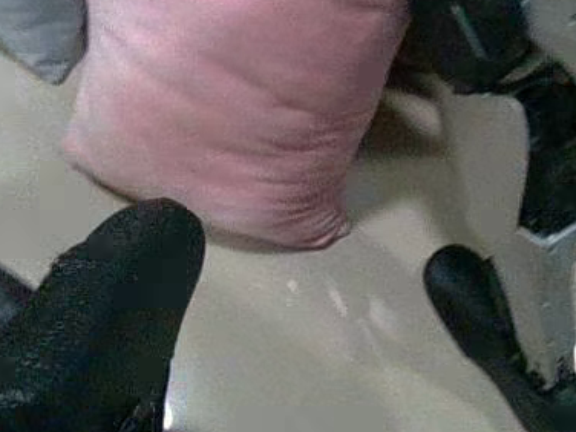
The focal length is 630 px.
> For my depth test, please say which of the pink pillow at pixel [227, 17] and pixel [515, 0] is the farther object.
The pink pillow at pixel [227, 17] is more distant.
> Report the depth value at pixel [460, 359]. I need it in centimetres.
It's about 61.3 centimetres away.
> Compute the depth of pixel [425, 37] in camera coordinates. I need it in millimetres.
The camera is 388 millimetres from pixel [425, 37].
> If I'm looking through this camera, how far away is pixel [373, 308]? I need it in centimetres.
61.7 centimetres from the camera.
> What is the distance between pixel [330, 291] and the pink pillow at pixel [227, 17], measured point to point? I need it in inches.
It's about 12.2 inches.
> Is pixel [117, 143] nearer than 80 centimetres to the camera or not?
Yes.
